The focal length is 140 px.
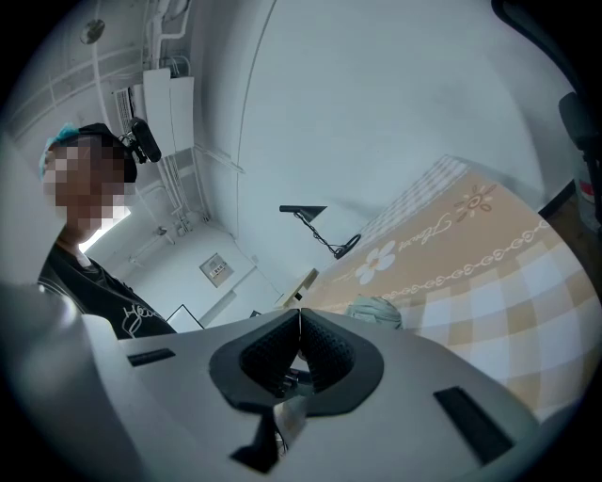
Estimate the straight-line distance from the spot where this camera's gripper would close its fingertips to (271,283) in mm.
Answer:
2827

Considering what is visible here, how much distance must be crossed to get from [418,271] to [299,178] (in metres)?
1.05

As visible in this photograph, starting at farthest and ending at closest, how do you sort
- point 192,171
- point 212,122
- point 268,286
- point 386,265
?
1. point 268,286
2. point 192,171
3. point 212,122
4. point 386,265

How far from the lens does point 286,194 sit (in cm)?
127.8

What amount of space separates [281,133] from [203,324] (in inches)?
115.30

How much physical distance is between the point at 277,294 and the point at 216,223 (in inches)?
77.93

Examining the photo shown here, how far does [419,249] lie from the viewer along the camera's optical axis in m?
0.27

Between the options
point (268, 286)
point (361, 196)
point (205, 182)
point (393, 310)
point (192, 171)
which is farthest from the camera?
point (268, 286)

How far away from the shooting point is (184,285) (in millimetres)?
2084

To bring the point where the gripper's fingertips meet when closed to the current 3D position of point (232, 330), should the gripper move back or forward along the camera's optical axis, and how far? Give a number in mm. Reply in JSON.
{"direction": "back", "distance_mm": 38}

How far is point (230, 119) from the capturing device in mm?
1056

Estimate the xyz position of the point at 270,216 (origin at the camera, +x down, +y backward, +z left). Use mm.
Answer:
(-260, -1630, 354)

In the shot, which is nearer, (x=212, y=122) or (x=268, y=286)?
(x=212, y=122)

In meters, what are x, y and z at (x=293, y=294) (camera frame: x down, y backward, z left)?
(0.622, -1.542, 0.086)

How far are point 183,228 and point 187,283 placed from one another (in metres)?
1.09

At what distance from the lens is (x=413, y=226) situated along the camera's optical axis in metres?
0.36

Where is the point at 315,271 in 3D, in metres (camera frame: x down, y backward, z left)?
(0.410, -1.762, -0.189)

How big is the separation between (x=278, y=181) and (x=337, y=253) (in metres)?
0.83

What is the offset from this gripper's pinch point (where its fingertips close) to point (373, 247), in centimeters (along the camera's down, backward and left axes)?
(-2.1, -42.7, -30.2)

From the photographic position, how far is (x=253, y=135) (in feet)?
3.46

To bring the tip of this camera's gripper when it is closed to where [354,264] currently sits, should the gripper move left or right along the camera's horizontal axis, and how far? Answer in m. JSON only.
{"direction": "right", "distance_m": 0.239}

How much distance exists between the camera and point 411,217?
408 millimetres

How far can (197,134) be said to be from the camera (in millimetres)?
1454

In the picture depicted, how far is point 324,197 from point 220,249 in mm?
2445

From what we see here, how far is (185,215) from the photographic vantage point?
2.25 m

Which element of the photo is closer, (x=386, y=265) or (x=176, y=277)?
(x=386, y=265)

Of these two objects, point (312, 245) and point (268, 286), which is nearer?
point (312, 245)
